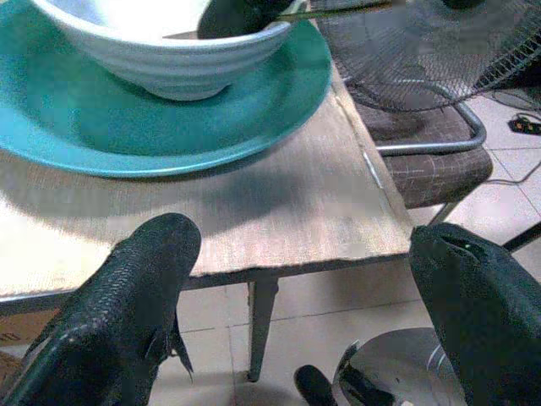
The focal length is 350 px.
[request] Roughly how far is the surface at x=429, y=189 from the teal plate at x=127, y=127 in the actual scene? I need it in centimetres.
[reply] 56.3 centimetres.
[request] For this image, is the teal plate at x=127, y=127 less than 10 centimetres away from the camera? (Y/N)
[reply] N.
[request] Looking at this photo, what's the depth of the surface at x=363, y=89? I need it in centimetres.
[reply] 62.6 centimetres.
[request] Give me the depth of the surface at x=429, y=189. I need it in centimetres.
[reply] 62.0 centimetres.
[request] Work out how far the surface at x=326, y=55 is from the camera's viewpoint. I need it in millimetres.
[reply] 213 millimetres.
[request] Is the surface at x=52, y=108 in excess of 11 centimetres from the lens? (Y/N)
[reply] Y.
